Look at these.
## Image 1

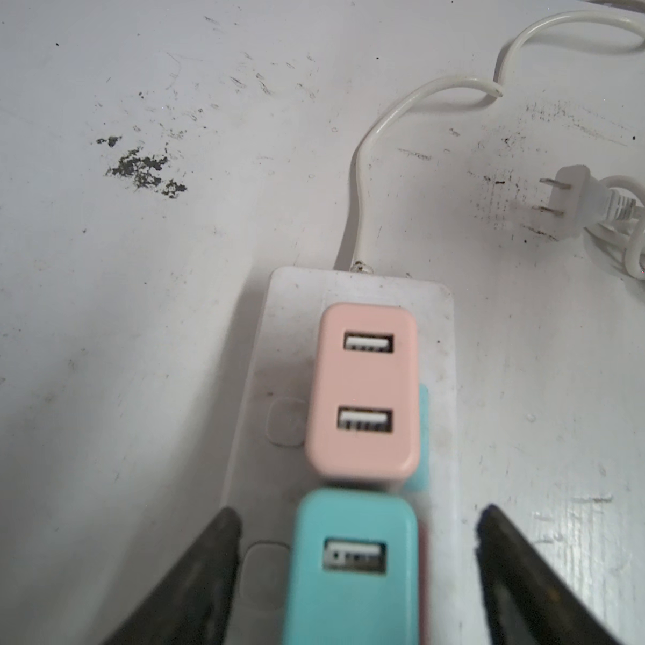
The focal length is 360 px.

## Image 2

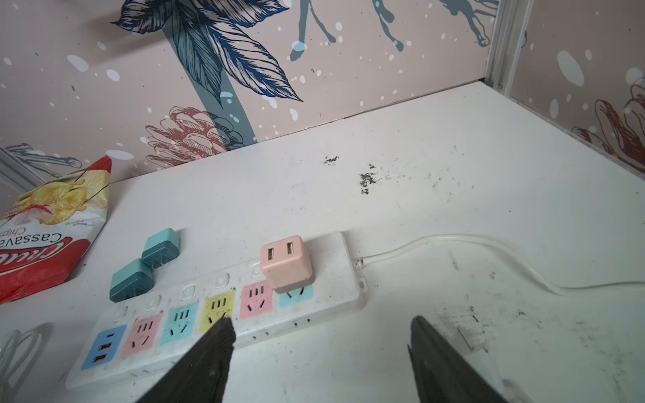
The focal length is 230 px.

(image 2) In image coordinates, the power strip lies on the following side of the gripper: left.
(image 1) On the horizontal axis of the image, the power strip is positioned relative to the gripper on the right.
